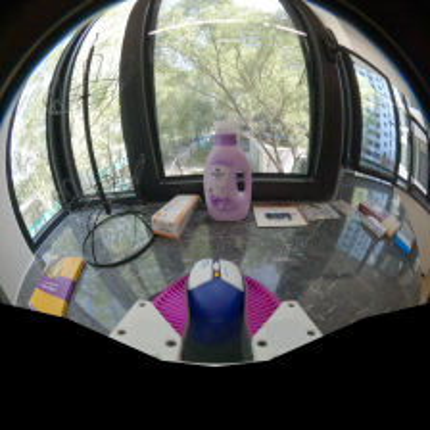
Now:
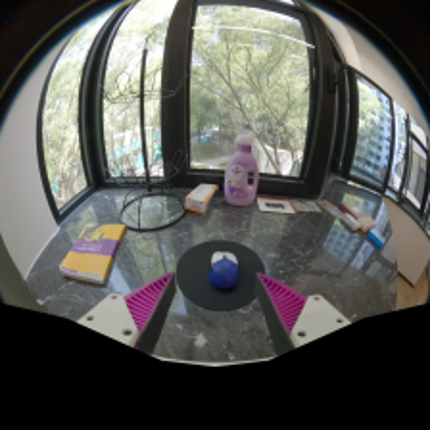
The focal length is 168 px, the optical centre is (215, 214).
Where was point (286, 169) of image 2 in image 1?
[288, 167]
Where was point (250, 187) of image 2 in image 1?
[241, 193]
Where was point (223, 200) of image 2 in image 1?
[207, 216]
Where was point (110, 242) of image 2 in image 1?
[65, 282]
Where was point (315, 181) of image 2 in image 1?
[328, 177]
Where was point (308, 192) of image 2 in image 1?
[318, 192]
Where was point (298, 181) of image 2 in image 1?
[306, 179]
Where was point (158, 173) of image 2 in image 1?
[129, 187]
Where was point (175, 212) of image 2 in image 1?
[140, 238]
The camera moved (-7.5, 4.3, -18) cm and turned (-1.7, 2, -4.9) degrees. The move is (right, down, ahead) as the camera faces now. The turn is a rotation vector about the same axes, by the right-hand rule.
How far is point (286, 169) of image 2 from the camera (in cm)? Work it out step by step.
In image 1: (288, 167)
Lens distortion: too large to triangulate
Depth ≈ 73.4 cm
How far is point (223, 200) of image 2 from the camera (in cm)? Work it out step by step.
In image 1: (207, 216)
Lens distortion: small
With the camera's turn undone = (207, 216) rotated by (1.7, -2, 4.9) degrees = (201, 210)
Parallax in x = 201 − 223 = -22 px
Pixels from centre = 201 − 215 = -14 px
Depth = (focal length × move right − pixels from centre × move ahead) / parallax = (168 × (-7.5) − (-14) × (-18)) / (-22) = (-1260 − 252) / (-22) = -1512 / (-22) = 68.7 cm
